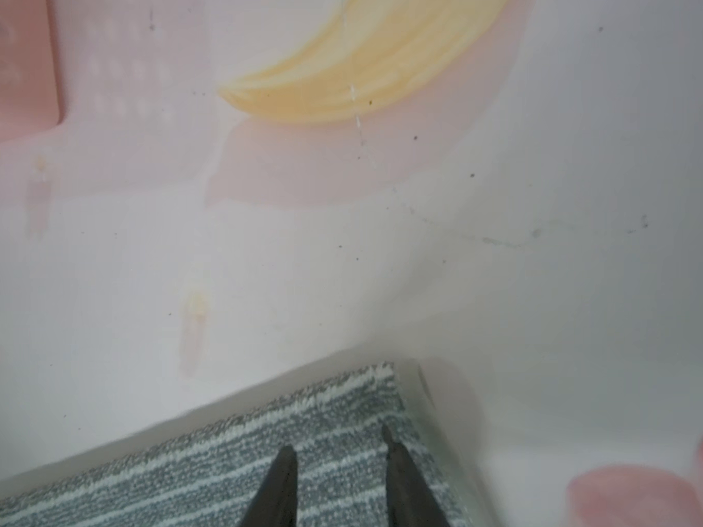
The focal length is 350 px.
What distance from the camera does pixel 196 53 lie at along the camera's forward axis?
0.461ft

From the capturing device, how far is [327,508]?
133 mm

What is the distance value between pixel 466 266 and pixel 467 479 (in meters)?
0.070

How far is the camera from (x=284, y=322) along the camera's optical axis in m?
0.135

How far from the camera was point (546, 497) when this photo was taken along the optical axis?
11.6 cm

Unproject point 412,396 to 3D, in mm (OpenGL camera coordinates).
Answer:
(22, -45, -125)

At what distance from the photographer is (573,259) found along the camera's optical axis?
113 millimetres

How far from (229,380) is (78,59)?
0.152 meters

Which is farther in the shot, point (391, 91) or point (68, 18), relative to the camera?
point (68, 18)

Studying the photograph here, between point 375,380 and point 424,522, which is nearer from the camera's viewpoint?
point 424,522

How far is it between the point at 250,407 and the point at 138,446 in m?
0.061

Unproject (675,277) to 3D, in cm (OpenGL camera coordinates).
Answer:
(9.7, -0.4, -10.7)

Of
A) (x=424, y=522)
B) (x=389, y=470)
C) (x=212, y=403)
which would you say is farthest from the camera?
(x=212, y=403)

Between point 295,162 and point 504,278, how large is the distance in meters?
0.085

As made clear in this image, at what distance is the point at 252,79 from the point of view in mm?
135

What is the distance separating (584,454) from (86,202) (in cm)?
21.9

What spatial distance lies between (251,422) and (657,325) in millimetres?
144

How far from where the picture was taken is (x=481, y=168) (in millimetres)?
118

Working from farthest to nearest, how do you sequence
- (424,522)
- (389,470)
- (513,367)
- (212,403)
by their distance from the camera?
1. (212,403)
2. (513,367)
3. (389,470)
4. (424,522)

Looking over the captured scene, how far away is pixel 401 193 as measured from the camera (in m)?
0.124

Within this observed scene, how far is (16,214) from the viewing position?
0.543 feet

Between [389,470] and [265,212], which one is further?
[265,212]

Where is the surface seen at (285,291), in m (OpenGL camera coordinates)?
(-0.026, -0.010, -0.135)
